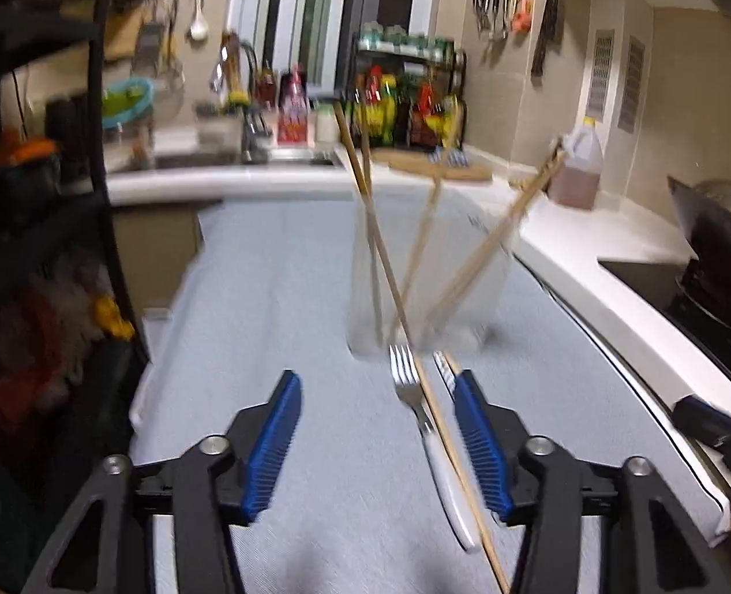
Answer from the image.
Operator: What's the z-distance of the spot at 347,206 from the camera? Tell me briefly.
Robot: Approximately 72.1 centimeters.
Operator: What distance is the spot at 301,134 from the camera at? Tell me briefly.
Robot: Approximately 111.6 centimeters.
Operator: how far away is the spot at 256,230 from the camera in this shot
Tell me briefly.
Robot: I'd say 57.8 centimeters.
